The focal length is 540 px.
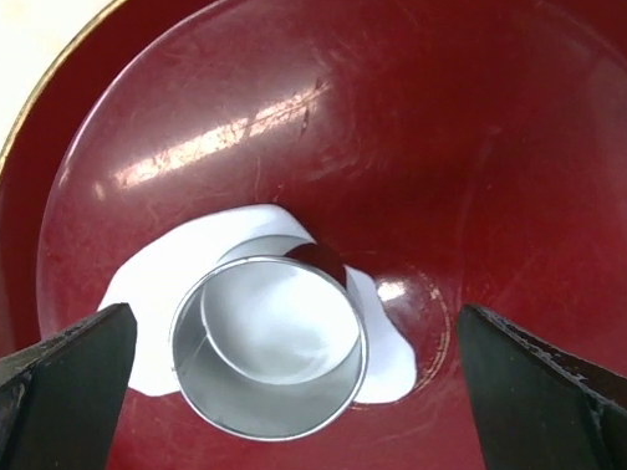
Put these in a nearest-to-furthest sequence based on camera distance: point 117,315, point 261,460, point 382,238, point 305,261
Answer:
point 117,315, point 305,261, point 382,238, point 261,460

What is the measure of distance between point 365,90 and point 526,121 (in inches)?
2.41

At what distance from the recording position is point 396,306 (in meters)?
0.221

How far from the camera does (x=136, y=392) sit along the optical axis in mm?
238

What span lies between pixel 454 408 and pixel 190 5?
19.2cm

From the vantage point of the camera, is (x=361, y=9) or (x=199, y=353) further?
(x=199, y=353)

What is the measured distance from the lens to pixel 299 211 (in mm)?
215

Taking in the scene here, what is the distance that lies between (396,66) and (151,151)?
10.0cm

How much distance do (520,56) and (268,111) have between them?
9.5 cm

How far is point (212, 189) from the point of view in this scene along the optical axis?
216mm

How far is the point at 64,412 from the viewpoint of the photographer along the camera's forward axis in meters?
0.103

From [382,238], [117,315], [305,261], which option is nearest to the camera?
[117,315]

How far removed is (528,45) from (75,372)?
0.179 meters

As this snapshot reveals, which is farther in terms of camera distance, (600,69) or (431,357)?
(431,357)

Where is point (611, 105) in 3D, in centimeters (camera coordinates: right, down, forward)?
(10.9, -4.8, 19.6)

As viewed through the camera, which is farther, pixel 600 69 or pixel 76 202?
pixel 76 202

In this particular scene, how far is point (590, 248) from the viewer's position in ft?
0.687

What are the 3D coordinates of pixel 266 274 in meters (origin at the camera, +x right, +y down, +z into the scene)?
(-0.019, 0.016, 0.216)

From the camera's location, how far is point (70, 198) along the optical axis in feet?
0.723

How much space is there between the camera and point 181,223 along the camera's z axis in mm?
220

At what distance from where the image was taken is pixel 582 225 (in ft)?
0.681

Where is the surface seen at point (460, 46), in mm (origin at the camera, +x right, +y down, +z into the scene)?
(53, -68, 196)

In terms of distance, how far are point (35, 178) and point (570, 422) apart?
19.8 centimetres
